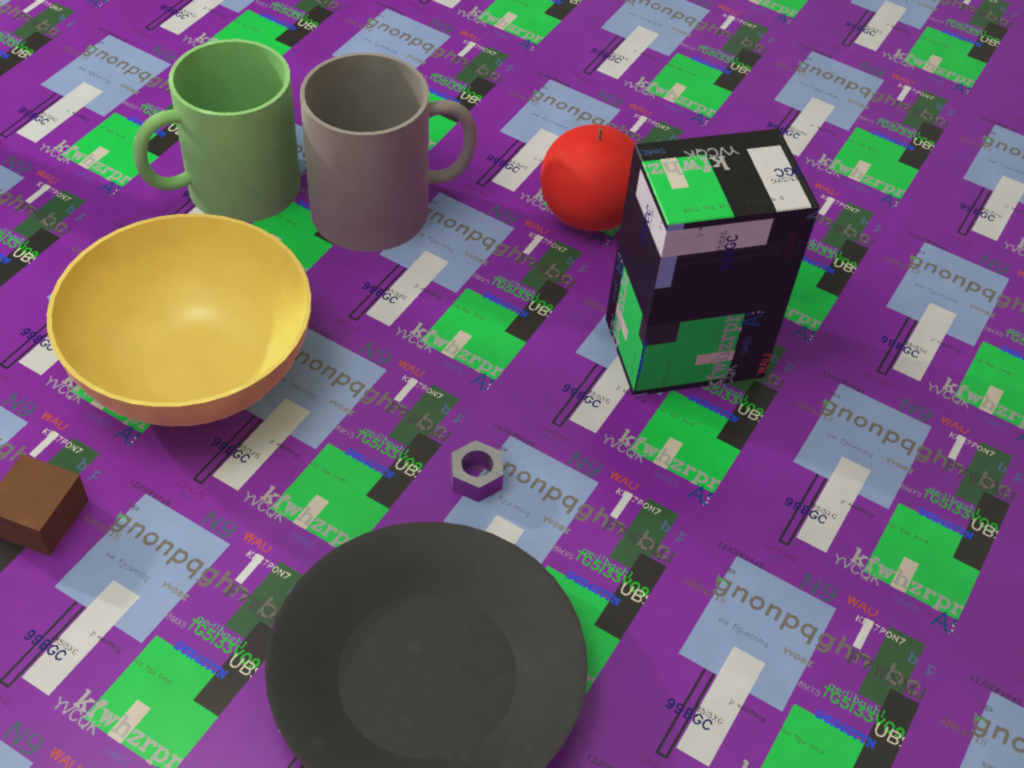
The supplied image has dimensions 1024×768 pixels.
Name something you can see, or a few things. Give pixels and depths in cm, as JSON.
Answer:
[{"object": "mug", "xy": [373, 168], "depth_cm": 91.7}, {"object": "plate", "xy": [426, 654], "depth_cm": 77.5}]

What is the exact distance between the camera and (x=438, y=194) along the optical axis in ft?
3.355

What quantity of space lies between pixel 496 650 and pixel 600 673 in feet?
0.205

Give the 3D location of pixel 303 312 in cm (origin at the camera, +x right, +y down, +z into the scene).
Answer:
(-13.8, -4.7, 87.5)

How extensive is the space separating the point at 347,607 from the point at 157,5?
624 millimetres

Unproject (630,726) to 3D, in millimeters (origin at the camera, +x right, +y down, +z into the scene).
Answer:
(68, 196, 758)

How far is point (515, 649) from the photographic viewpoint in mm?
779

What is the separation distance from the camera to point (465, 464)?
85.9cm

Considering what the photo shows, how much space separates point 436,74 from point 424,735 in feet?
1.928

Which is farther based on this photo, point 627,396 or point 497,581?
point 627,396

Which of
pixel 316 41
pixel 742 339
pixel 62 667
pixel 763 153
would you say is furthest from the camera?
pixel 316 41

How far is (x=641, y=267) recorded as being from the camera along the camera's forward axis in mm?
845

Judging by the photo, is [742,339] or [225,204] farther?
[225,204]

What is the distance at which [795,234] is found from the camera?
81.2cm

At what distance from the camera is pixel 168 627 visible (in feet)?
2.563

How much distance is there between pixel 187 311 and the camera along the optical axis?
36.43 inches

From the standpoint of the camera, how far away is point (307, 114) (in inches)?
35.63

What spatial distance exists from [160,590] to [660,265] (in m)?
0.360
